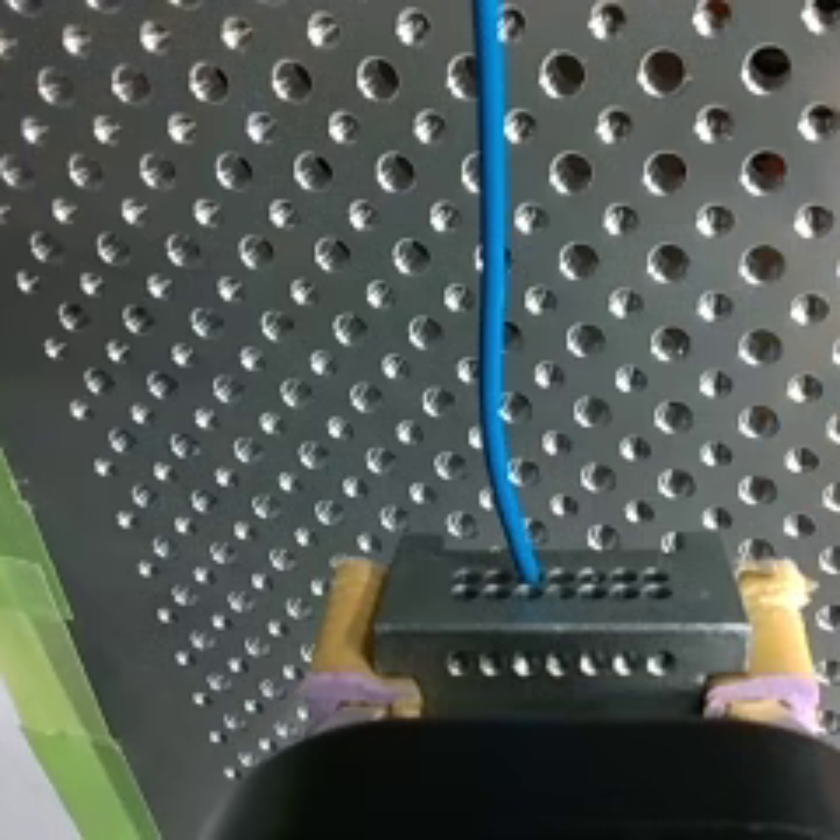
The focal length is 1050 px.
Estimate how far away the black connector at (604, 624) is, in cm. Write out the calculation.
Real size: about 4.1 cm
Endpoints: (372, 624), (747, 624)
Size in pixels = 747 - 372 = 375 px
Depth = focal length * real size / size in pixels = 1050 * 4.1 / 375 = 11.5 cm
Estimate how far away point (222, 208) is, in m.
0.25
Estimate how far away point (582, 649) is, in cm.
11.5
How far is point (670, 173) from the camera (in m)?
0.22
